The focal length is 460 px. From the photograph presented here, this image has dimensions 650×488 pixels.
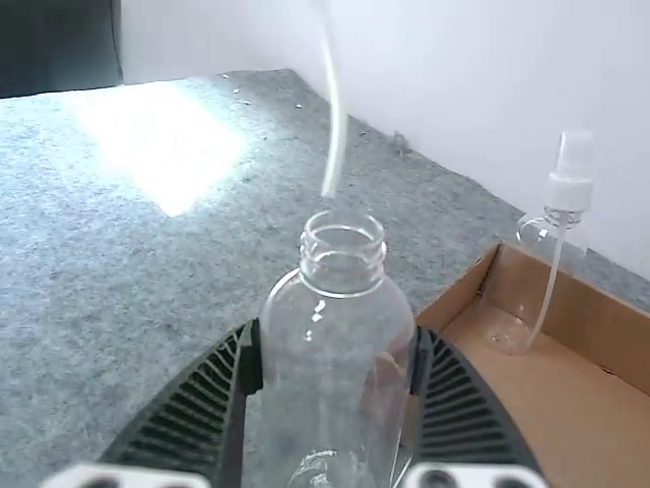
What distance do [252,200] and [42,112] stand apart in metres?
0.277

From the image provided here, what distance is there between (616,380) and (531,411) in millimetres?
84

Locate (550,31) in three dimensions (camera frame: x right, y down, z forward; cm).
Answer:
(22.9, -22.6, 48.6)

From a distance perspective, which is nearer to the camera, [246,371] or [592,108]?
[246,371]

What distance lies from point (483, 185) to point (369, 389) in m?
0.541

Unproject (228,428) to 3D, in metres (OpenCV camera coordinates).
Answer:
(-0.021, 0.037, 0.092)

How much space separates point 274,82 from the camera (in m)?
0.714

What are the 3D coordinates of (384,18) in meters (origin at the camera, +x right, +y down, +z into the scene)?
(0.068, -0.307, 0.625)

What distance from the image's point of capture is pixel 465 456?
8.3cm

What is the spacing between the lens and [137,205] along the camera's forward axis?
433 millimetres

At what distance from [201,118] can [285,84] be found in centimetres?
17.1

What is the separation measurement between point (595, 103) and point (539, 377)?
30.8 centimetres

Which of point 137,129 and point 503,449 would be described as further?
point 137,129

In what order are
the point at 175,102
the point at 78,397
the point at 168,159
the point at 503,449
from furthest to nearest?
the point at 175,102 > the point at 168,159 > the point at 78,397 > the point at 503,449

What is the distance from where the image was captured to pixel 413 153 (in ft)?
2.085

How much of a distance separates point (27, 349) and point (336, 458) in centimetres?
25.1

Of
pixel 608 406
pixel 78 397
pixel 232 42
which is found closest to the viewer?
pixel 78 397

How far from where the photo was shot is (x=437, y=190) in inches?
22.14

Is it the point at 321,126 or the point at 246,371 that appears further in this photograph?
the point at 321,126

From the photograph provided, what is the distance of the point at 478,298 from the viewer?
0.400m

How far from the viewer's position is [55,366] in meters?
0.281

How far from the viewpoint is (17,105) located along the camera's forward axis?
0.532 m

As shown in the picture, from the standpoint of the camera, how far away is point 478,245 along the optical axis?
0.487 metres
